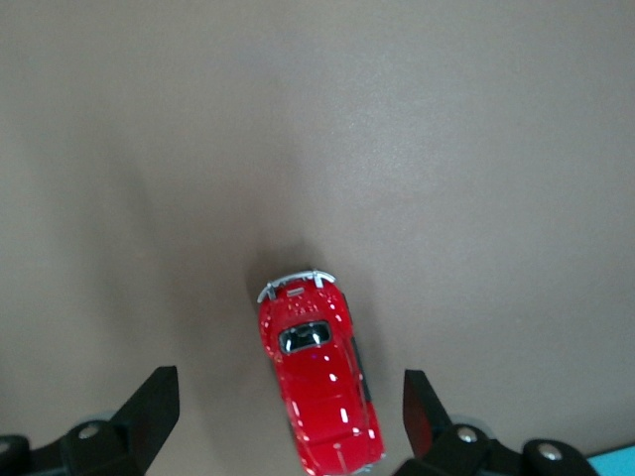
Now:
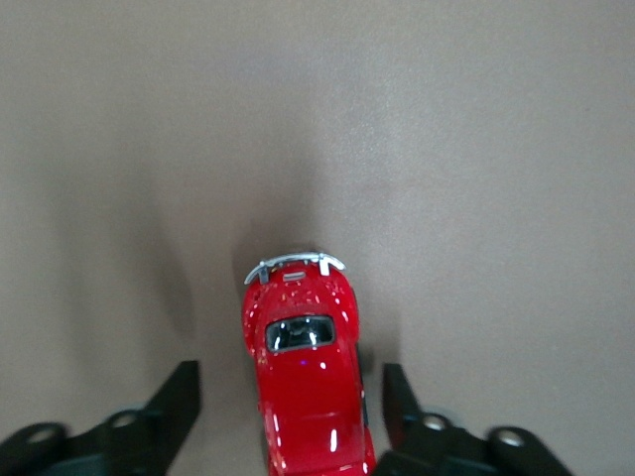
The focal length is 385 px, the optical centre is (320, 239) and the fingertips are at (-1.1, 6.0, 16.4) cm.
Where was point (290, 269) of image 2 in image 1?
[291, 286]
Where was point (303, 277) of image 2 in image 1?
[302, 291]
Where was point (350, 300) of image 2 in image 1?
[342, 305]
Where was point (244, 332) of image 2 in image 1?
[262, 339]
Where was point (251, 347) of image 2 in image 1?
[269, 350]
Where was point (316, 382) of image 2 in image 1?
[322, 372]
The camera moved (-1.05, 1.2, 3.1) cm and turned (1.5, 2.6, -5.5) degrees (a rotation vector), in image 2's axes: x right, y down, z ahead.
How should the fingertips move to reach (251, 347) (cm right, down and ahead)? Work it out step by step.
Same point in image 1: (269, 350)
Lens distortion: small, but the shift is too small to rely on once the turn is undone
Depth by eye ≈ 14.6 cm
Right of the camera = (x - centre x) * depth / focal length = (251 - 320) * 14.6 / 385 = -2.6 cm
Down from the camera = (y - centre y) * depth / focal length = (347 - 239) * 14.6 / 385 = 4.1 cm
Offset = (right, down, depth) - fingertips = (-2.6, 4.1, 14.6) - (-1.1, 6.0, 16.4) = (-1.5, -1.9, -1.8) cm
Is that point where the fingertips would close? no
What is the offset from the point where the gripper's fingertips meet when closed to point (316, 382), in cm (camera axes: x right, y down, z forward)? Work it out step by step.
Same point in image 1: (322, 372)
Lens distortion: small
Corrected for the turn = (322, 372) rotated by (-1.5, -2.6, 5.5) degrees = (291, 382)
Parallax in x = 291 - 316 = -25 px
Pixels from centre = 291 - 320 = -29 px
Depth = (focal length * move right - pixels from centre * move ahead) / parallax = (385 * (-1.05) - (-29) * 3.1) / (-25) = (-404.25 - (-89.9)) / (-25) = -314.35 / (-25) = 12.6 cm
Right of the camera = (x - centre x) * depth / focal length = (316 - 320) * 12.6 / 385 = -0.1 cm
Down from the camera = (y - centre y) * depth / focal length = (382 - 239) * 12.6 / 385 = 4.7 cm
Offset = (right, down, depth) - fingertips = (-0.1, 4.7, 12.6) - (-1.1, 6.0, 16.4) = (1.0, -1.3, -3.8) cm
Is that point where the fingertips would close? maybe
